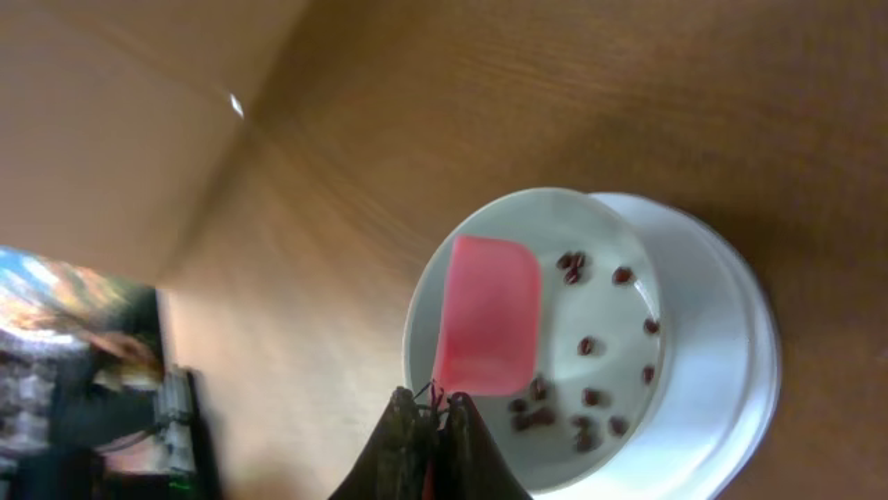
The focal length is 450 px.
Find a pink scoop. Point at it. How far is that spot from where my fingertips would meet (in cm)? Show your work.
Where the fingertips would meet: at (439, 415), depth: about 9.5 cm
Pink scoop: at (486, 356), depth: about 10.7 cm
Ahead = object depth - fingertip depth = 10.7 - 9.5 = 1.2 cm
Right of the fingertips: about 1.1 cm
Down from the fingertips: about -0.9 cm
Straight-line distance = sqrt(ahead^2 + right^2 + down^2) = sqrt(1.2^2 + 1.1^2 + (-0.9)^2) = 1.9 cm
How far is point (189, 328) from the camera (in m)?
0.689
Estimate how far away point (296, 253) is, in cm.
52.1
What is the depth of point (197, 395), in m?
0.585
